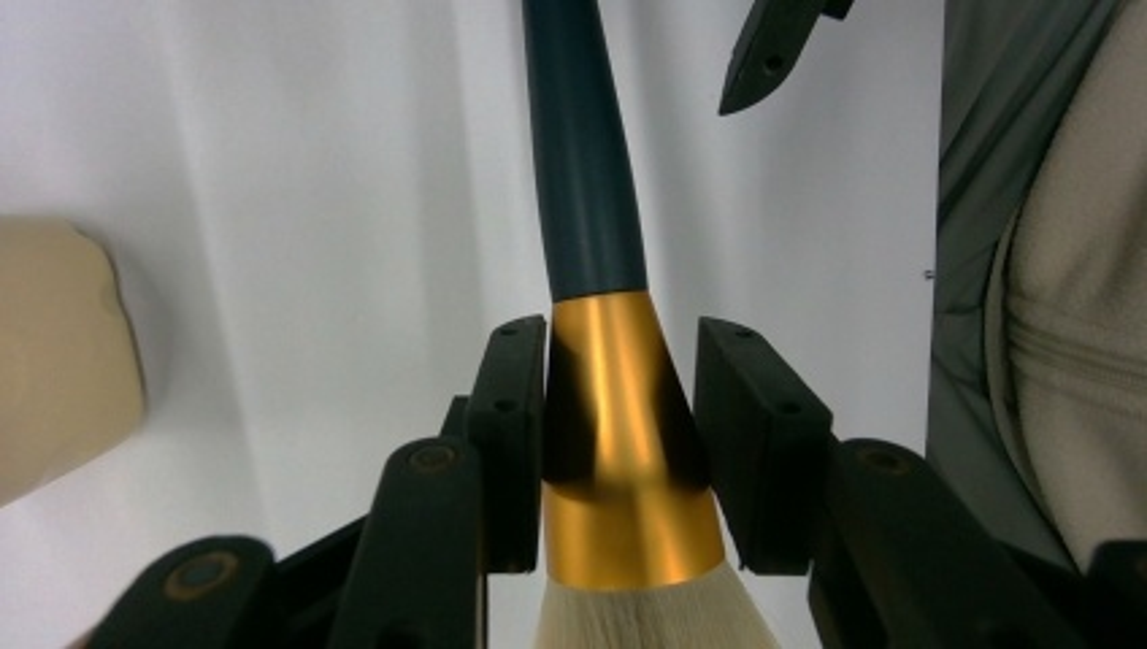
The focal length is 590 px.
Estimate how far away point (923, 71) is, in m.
0.171
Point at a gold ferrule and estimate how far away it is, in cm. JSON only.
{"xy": [615, 436], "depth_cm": 7.8}
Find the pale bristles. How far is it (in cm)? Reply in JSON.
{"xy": [642, 609], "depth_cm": 7.3}
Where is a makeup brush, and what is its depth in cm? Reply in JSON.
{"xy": [591, 220], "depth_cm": 8.3}
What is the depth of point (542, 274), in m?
0.192
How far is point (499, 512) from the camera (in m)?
0.070
